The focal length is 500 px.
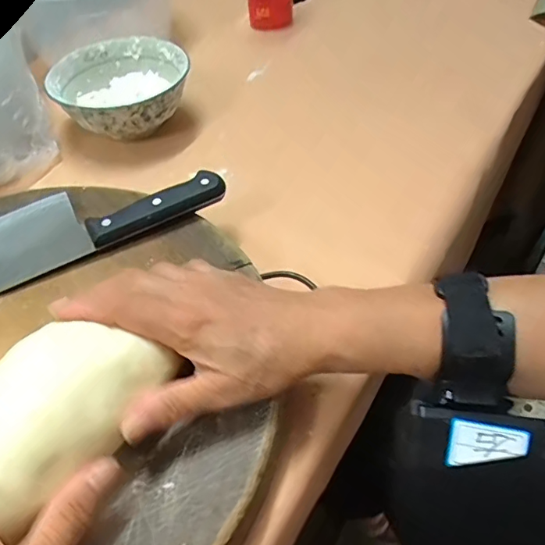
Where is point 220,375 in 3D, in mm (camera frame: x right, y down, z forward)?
(-27, 55, 266)

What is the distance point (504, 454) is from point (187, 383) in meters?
0.169

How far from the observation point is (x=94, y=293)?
28.6 centimetres

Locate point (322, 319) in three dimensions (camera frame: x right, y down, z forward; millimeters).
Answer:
(27, 26, 278)

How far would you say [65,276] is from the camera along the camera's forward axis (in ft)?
1.208

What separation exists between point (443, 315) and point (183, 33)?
77.2 centimetres

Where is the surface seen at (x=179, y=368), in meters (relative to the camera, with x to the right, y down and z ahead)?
(-0.051, 0.053, 0.277)

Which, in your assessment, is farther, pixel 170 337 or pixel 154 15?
pixel 154 15

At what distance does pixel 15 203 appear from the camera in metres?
0.428

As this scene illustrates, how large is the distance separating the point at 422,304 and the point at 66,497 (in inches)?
7.88

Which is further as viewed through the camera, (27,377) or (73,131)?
(73,131)

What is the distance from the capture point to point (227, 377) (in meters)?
0.266

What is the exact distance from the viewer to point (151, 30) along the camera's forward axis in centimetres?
72.1

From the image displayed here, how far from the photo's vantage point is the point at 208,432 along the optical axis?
0.945ft

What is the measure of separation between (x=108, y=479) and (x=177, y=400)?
48 millimetres

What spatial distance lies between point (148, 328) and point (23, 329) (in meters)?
0.122

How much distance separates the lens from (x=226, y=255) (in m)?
0.379

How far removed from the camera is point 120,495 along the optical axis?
265mm

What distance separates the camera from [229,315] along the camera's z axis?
0.278m

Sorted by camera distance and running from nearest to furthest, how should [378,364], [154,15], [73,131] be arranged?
[378,364]
[73,131]
[154,15]

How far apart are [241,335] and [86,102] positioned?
410 millimetres

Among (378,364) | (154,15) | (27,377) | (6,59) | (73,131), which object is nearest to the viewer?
(27,377)

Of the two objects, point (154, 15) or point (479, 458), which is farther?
point (154, 15)
